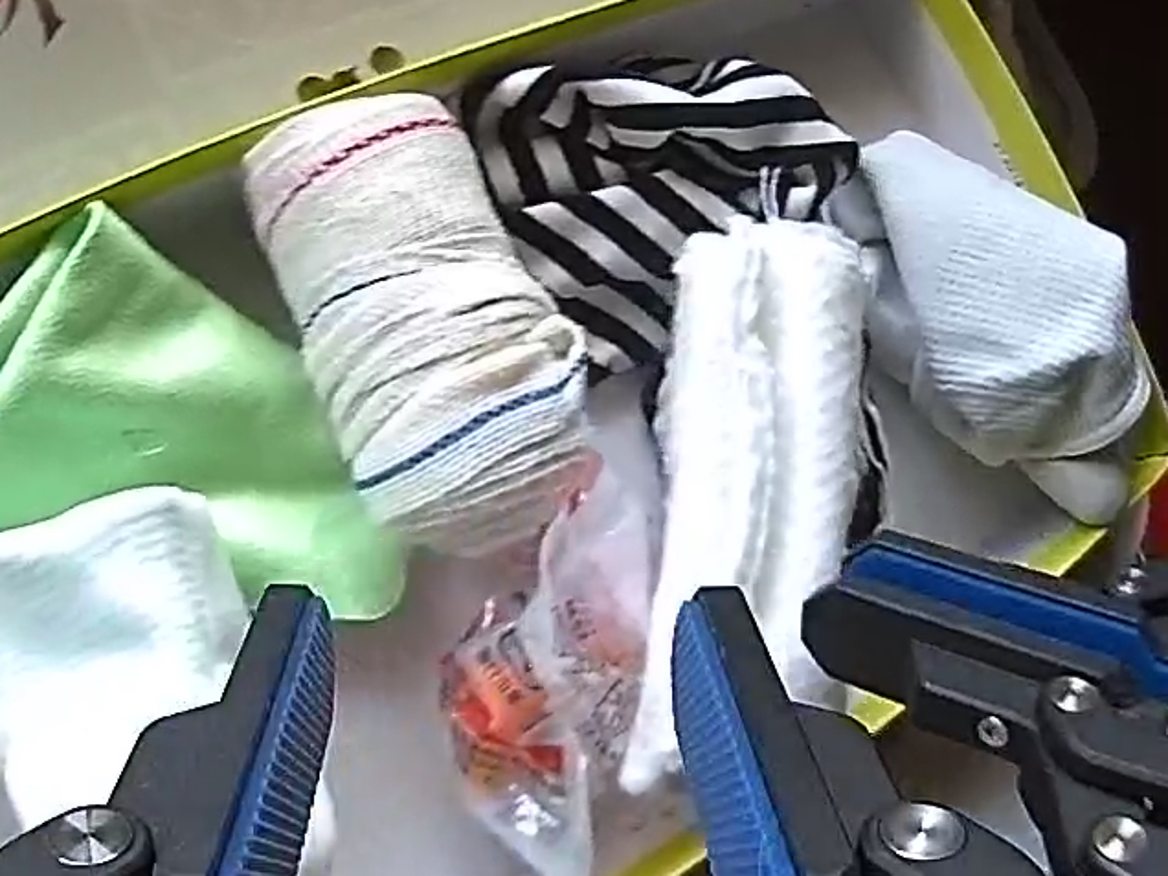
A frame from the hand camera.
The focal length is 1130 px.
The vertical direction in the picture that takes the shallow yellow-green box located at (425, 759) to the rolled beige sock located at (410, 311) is up.
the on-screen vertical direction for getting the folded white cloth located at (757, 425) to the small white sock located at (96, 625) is down
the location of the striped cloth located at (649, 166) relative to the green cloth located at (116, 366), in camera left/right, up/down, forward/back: 10cm right, 4cm up and 4cm forward
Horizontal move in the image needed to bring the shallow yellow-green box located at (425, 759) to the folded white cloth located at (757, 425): right.
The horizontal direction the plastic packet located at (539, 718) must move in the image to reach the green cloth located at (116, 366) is left.
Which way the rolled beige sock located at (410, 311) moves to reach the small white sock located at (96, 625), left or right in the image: left.
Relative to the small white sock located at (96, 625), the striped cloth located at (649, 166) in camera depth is farther.
